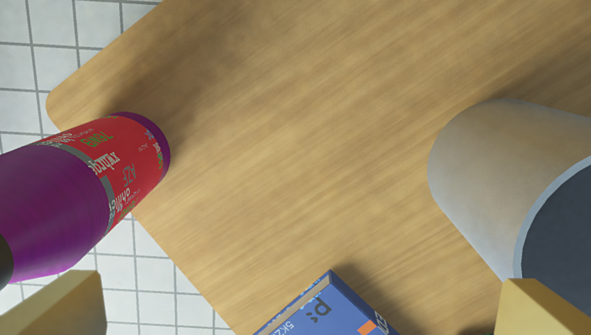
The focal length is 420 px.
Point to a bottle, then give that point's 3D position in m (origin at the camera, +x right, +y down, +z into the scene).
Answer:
[74, 191], at (-0.082, 0.009, 0.156)

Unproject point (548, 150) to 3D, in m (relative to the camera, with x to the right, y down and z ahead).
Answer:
(0.096, -0.006, 0.159)

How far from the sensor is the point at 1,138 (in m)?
0.26

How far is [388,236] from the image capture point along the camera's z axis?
27.1cm

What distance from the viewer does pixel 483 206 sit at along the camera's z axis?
7.02 inches

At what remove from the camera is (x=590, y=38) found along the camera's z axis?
9.23 inches

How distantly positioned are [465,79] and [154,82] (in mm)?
180

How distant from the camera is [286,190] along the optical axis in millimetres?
263

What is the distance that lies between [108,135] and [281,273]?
141 millimetres

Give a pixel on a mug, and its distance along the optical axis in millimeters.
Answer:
(509, 185), 164 millimeters

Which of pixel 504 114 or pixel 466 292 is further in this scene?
pixel 466 292

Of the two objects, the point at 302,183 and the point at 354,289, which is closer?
the point at 302,183

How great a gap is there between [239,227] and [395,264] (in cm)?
10.5

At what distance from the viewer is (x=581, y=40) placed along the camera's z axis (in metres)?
0.23

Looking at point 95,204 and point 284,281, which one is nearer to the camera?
point 95,204

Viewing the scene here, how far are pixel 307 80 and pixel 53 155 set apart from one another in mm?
137

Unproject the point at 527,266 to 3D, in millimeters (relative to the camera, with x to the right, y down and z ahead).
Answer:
(119, 51, 215)

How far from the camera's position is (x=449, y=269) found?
0.28 m

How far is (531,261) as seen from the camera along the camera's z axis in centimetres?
22.1
